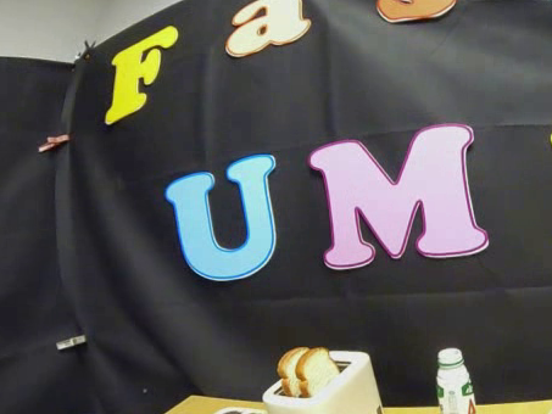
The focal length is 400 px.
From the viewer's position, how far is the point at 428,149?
0.797 meters

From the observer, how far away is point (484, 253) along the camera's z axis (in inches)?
28.34

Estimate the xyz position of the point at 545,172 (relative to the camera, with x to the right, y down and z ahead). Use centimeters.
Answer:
(54.0, -10.8, 67.3)

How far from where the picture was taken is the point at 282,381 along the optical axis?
594mm

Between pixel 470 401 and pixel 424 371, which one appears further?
pixel 424 371

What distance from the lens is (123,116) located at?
1.214 meters

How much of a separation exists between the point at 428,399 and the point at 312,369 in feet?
1.264

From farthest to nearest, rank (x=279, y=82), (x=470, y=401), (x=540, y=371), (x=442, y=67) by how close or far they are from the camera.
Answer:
(x=279, y=82)
(x=442, y=67)
(x=540, y=371)
(x=470, y=401)

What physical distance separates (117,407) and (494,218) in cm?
140.2

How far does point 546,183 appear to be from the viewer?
670 mm

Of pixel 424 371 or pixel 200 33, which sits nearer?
pixel 424 371

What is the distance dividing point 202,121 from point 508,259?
86.8cm

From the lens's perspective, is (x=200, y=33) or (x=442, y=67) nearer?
(x=442, y=67)

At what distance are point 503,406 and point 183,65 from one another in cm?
131.4

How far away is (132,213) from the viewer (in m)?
1.153

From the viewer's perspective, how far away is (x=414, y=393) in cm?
76.2

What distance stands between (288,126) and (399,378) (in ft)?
2.415

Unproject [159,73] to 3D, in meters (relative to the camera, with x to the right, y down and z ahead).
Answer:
(-0.417, -0.490, 1.170)

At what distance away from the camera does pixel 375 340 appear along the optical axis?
0.816 meters

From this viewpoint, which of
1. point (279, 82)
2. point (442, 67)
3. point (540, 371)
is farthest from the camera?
point (279, 82)

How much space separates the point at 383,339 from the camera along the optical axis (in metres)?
0.808

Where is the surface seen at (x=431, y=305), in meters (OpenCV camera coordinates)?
(0.330, 0.237, 0.763)

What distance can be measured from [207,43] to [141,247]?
68.8cm
